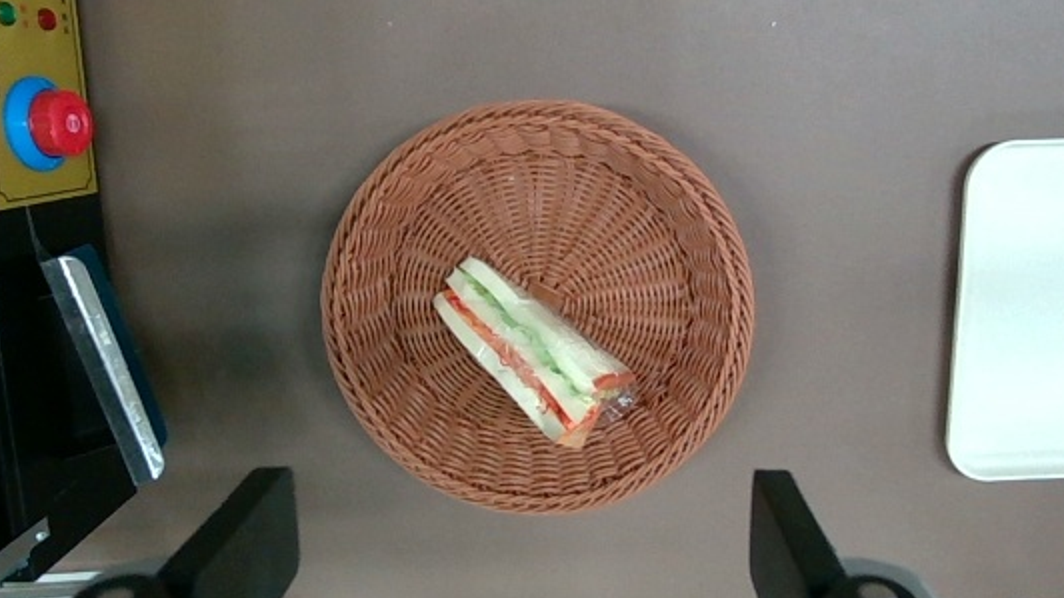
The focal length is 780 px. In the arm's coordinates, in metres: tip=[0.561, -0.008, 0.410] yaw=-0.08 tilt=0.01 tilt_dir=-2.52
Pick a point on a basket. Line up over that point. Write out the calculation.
Basket: at (541, 305)
Spot straight below the gripper: (572, 210)
Error right in the picture ≈ -0.021 m
Error up in the picture ≈ -0.060 m
Picture right, in the arm's axes = (cos(yaw), sin(yaw)) = (cos(-0.08), sin(-0.08)) = (0.997, -0.080)
Picture up, in the arm's axes = (-sin(yaw), cos(yaw)) = (0.080, 0.997)
Move = error right × picture right + error up × picture up = -0.021 × (0.997, -0.080) + (-0.060) × (0.080, 0.997) = (-0.026, -0.058) m
New position = tip + move = (0.561, -0.008) + (-0.026, -0.058) = (0.535, -0.066) m
Distance to move = √((-0.026)² + (-0.058)²) = 0.064 m
Lined up before moving (within 0.02 m)? 0.064 ≥ 0.02, so no
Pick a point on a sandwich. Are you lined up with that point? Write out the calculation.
Sandwich: at (537, 347)
Spot straight below the gripper: (572, 210)
Error right in the picture ≈ -0.022 m
Error up in the picture ≈ -0.077 m
Picture right, in the arm's axes = (cos(yaw), sin(yaw)) = (cos(-0.08), sin(-0.08)) = (0.997, -0.080)
Picture up, in the arm's axes = (-sin(yaw), cos(yaw)) = (0.080, 0.997)
Move = error right × picture right + error up × picture up = -0.022 × (0.997, -0.080) + (-0.077) × (0.080, 0.997) = (-0.028, -0.075) m
New position = tip + move = (0.561, -0.008) + (-0.028, -0.075) = (0.533, -0.083) m
Distance to move = √((-0.028)² + (-0.075)²) = 0.080 m
Lined up (within 0.02 m)? 0.080 ≥ 0.02, so no
